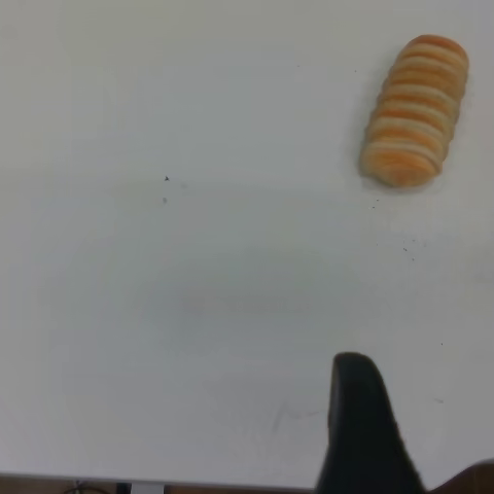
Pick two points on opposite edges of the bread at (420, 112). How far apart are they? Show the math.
True size ≈ 6.5 cm
Opposite edges: (377, 98), (456, 124)
Size in pixels = √((456 − 377)² + (124 − 98)²) = 83 px
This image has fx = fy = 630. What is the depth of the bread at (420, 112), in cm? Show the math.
Depth = focal length × true size ÷ size in pixels = 630 × 6.5 ÷ 83 = 49.3 cm
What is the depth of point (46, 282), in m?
0.472
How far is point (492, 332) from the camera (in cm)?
45.3
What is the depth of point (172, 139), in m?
0.532
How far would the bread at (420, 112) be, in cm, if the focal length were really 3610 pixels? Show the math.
Depth = focal length × true size ÷ size in pixels = 3610 × 6.5 ÷ 83 = 282.7 cm
